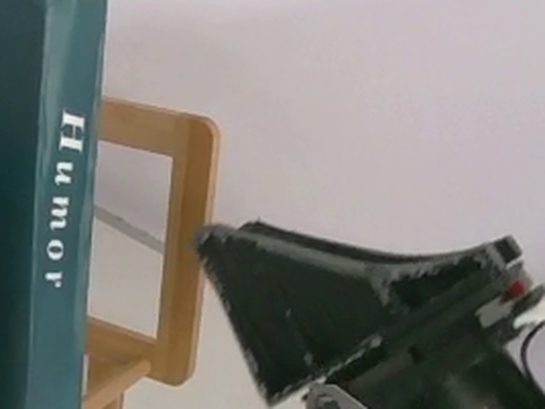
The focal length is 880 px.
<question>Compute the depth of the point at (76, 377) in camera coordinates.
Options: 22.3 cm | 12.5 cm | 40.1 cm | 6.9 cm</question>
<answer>40.1 cm</answer>
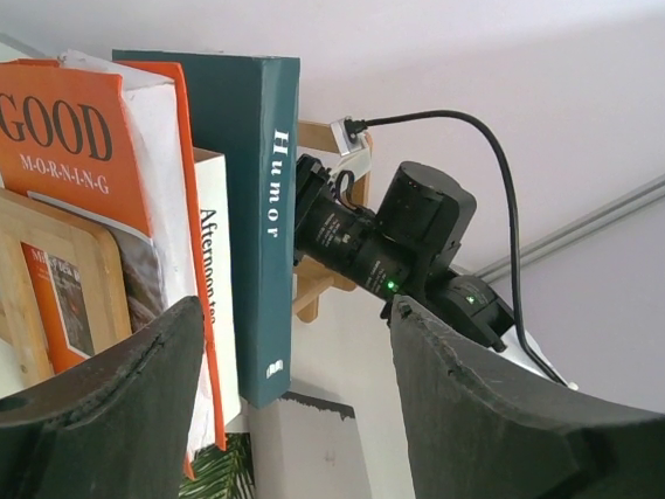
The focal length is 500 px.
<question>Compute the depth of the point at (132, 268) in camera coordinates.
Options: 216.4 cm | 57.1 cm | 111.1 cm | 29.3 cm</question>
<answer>29.3 cm</answer>
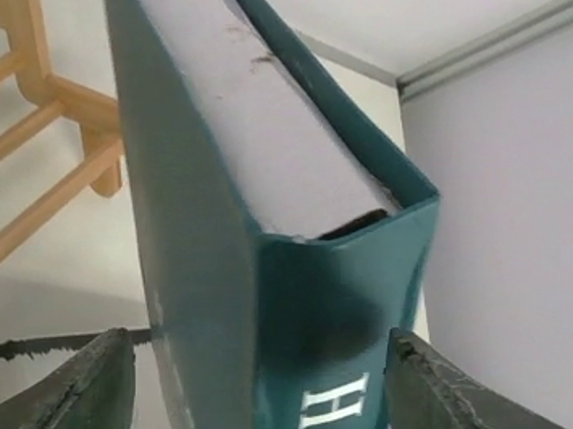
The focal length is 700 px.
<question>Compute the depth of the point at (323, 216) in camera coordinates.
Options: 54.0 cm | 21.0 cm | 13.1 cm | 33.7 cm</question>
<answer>13.1 cm</answer>
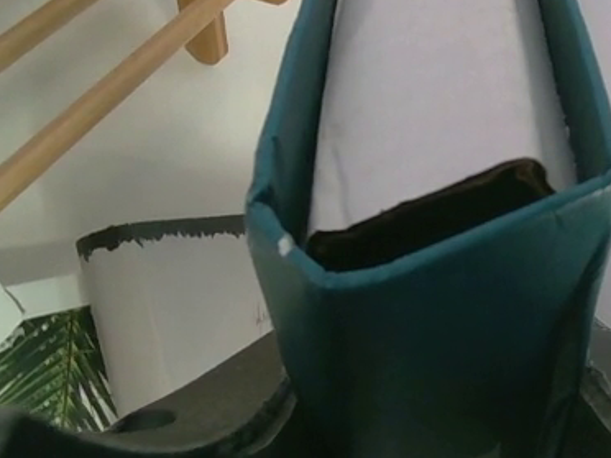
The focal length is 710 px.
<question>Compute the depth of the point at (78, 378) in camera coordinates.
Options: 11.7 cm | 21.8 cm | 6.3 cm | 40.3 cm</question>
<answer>40.3 cm</answer>
